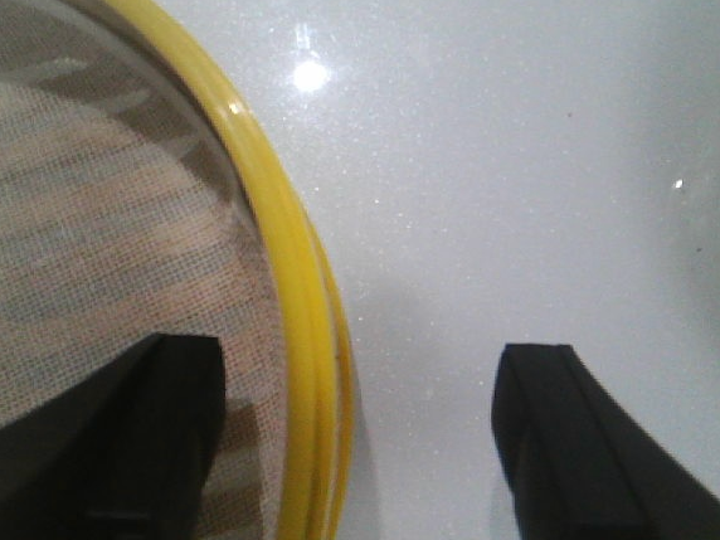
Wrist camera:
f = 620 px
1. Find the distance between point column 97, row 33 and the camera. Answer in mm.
Depth: 145mm.
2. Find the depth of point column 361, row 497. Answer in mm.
Point column 361, row 497 sits about 163mm away.
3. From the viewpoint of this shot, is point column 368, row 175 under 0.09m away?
no
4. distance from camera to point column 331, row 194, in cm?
17.9cm from the camera.
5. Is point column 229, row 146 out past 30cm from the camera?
no
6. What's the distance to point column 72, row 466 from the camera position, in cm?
Close to 7.6cm.
